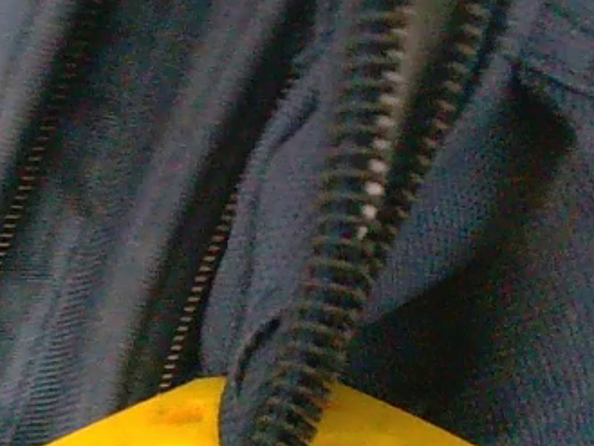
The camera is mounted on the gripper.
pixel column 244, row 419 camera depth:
6.9 cm
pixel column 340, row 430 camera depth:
7.8 cm
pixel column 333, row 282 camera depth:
6.3 cm
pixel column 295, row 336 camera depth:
6.3 cm
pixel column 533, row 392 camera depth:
10.1 cm
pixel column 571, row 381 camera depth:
10.0 cm
